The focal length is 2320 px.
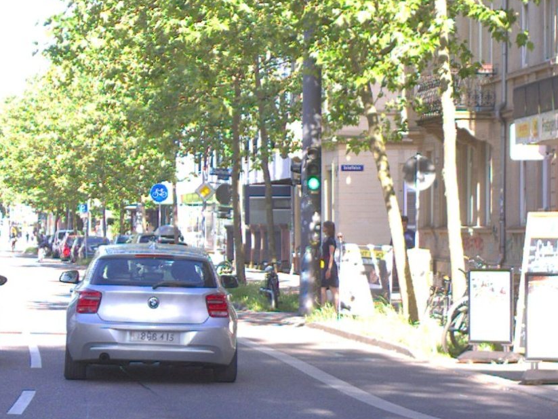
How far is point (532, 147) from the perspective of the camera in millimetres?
47427

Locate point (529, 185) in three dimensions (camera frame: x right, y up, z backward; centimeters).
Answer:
(561, 54, -5247)

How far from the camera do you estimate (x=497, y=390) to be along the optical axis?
24471 millimetres

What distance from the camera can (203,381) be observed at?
24.3 metres

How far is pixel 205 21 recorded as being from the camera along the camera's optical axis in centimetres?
3438

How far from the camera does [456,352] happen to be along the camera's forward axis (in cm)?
3036

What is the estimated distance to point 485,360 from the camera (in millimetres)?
28458

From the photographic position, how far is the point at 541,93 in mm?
43227

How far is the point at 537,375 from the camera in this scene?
1043 inches

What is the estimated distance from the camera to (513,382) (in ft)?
83.8
